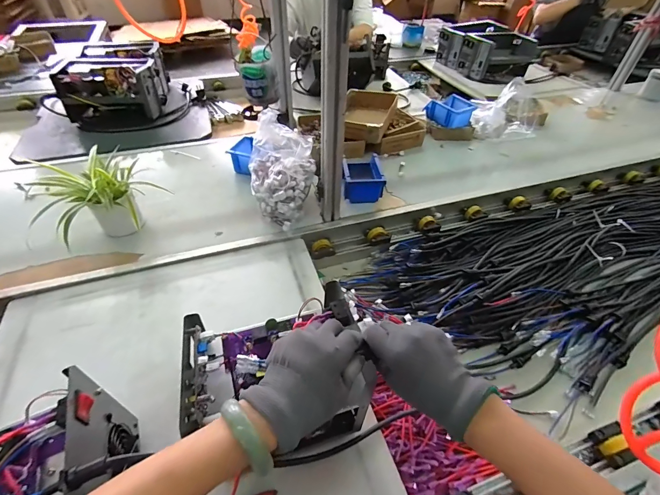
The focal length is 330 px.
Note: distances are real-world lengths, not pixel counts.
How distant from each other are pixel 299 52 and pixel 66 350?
1218mm

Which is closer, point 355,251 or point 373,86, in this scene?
point 355,251

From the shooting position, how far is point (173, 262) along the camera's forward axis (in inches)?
29.02

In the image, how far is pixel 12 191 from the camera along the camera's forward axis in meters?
0.95

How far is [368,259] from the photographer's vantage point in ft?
2.76

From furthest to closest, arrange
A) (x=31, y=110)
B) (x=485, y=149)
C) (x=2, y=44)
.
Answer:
(x=2, y=44)
(x=31, y=110)
(x=485, y=149)

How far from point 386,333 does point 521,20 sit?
7.855 ft

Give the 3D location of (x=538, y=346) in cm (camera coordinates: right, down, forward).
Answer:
(41.1, 19.6, 66.0)

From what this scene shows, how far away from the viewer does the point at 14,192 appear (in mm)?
949

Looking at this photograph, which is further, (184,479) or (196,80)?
(196,80)

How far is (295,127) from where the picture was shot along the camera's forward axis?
1118mm

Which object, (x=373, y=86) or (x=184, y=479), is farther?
(x=373, y=86)

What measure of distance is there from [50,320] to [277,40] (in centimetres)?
85.7

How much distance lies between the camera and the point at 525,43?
5.041 feet

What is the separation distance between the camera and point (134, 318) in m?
0.63

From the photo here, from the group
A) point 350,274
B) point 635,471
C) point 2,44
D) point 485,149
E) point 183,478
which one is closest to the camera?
point 183,478

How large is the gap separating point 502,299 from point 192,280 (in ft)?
2.15

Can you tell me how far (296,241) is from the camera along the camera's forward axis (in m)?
0.80

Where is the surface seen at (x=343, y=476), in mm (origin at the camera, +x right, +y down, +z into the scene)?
(18, 320, 466)

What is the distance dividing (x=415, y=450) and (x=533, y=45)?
180.6cm

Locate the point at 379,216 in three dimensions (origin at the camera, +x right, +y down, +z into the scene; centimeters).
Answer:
(12.8, -8.1, 86.3)

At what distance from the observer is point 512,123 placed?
3.739 feet

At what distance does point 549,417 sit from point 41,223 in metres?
1.06
